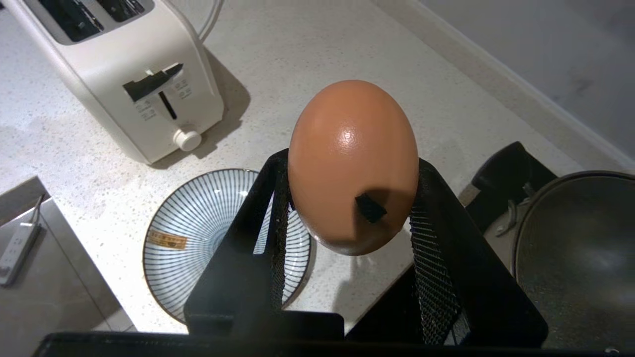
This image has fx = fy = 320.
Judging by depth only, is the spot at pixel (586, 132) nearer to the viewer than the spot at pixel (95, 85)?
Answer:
Nope
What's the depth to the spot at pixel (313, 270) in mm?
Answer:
About 362 mm
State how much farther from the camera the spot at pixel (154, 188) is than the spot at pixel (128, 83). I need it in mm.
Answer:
About 125 mm
